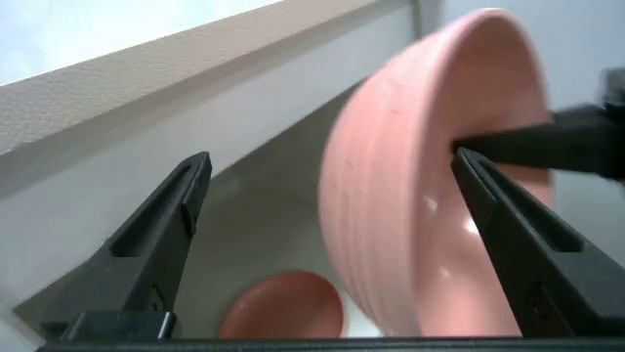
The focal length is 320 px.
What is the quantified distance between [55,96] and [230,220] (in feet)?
1.910

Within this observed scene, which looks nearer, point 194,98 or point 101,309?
point 101,309

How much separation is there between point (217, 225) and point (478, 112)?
1.918 feet

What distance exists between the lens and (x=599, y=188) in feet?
1.099

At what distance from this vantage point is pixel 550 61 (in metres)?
0.299

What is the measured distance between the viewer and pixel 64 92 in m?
0.121

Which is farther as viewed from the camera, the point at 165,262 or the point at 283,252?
the point at 283,252

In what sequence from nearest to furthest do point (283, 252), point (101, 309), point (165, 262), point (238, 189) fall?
point (101, 309) < point (165, 262) < point (283, 252) < point (238, 189)

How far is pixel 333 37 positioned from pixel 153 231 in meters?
0.205

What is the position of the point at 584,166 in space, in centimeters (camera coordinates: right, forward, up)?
(13.4, 15.9, 0.8)

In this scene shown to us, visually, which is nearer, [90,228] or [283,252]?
[90,228]

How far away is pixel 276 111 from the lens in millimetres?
221

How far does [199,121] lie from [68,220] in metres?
0.075

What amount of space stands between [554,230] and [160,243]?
107 mm

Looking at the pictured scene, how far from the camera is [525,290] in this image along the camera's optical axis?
8.8cm

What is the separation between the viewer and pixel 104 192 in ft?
0.482

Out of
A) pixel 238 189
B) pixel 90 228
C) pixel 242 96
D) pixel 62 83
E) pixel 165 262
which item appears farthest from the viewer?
pixel 238 189

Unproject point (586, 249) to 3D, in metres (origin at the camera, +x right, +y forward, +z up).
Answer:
(0.068, 0.081, -0.017)

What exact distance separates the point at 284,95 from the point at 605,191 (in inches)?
13.67

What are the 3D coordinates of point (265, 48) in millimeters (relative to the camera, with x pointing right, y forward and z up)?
(-29, 193, 81)

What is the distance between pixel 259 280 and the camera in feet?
1.715

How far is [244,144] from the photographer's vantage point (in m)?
0.207

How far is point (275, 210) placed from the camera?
0.683 meters
